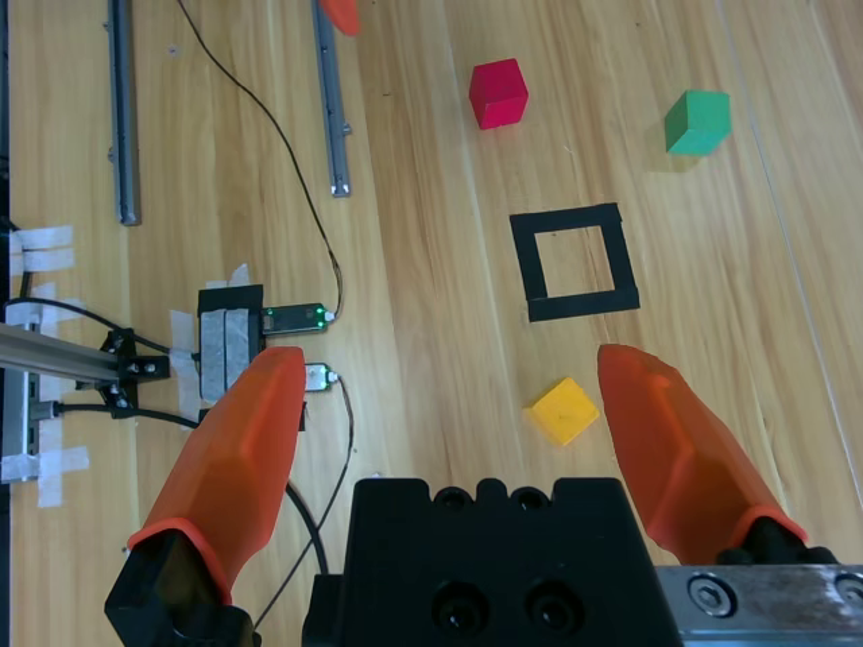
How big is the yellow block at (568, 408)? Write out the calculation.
True span ≈ 4.5 cm
Endpoints: (542, 430), (586, 394)
Span in the image = sqrt((586 - 542)^2 + (430 - 394)^2) = 57 px
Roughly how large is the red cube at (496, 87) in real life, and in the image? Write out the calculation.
True span ≈ 5.4 cm
Endpoints: (491, 62), (505, 124)
Span in the image = sqrt((505 - 491)^2 + (124 - 62)^2) = 64 px
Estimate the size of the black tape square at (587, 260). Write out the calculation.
True span ≈ 10.0 cm
Endpoints: (520, 269), (627, 255)
Span in the image = sqrt((627 - 520)^2 + (269 - 255)^2) = 108 px
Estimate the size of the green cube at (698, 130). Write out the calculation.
True span ≈ 5.7 cm
Endpoints: (698, 90), (698, 155)
Span in the image = 155 - 90 = 65 px
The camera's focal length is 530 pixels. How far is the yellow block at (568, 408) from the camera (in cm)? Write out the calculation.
Depth = focal length * true span / span in the image = 530 * 4.5 / 57 = 41.8 cm
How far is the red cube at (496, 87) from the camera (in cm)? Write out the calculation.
Depth = focal length * true span / span in the image = 530 * 5.4 / 64 = 44.7 cm
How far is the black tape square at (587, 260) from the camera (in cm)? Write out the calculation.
Depth = focal length * true span / span in the image = 530 * 10.0 / 108 = 49.1 cm
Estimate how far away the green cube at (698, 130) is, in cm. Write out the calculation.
Depth = focal length * true span / span in the image = 530 * 5.7 / 65 = 46.5 cm
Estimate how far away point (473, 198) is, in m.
0.488
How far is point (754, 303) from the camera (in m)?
0.479
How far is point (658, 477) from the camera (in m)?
0.114
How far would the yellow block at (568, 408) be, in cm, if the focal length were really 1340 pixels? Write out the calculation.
Depth = focal length * true span / span in the image = 1340 * 4.5 / 57 = 105.8 cm
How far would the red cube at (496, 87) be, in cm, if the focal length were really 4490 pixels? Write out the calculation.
Depth = focal length * true span / span in the image = 4490 * 5.4 / 64 = 378.8 cm
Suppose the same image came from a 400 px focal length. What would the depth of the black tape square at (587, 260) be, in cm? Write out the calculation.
Depth = focal length * true span / span in the image = 400 * 10.0 / 108 = 37.0 cm
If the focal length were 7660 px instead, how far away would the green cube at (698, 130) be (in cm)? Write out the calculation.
Depth = focal length * true span / span in the image = 7660 * 5.7 / 65 = 671.7 cm
